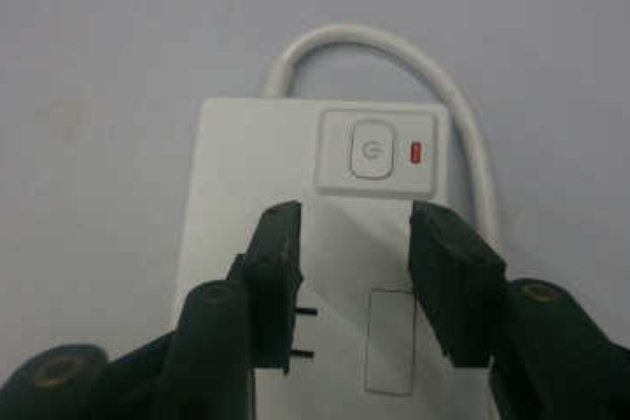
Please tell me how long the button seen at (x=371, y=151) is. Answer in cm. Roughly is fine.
2
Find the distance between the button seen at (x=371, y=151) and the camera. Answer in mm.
121
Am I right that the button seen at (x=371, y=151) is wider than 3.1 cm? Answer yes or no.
no
